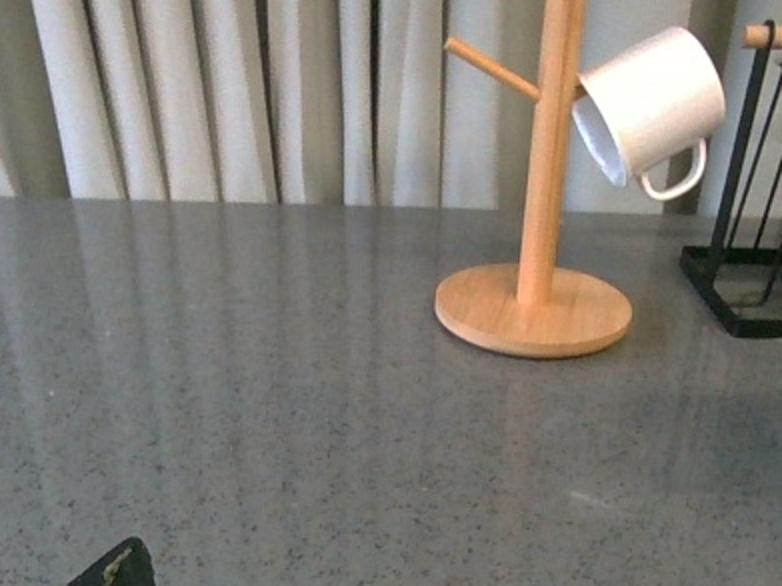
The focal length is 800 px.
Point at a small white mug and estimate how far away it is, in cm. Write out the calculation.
Position in the image: (653, 101)
Edges: (592, 155), (720, 86)
Size in the image = sqrt((720 - 592)**2 + (155 - 86)**2) = 145 px
Real size ~ 8.5 cm
Distance from the camera = focal length * real size / size in the image = 800 * 8.5 / 145 = 46.9 cm
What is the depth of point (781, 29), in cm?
47.4
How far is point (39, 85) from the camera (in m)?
0.714
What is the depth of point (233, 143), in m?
0.712
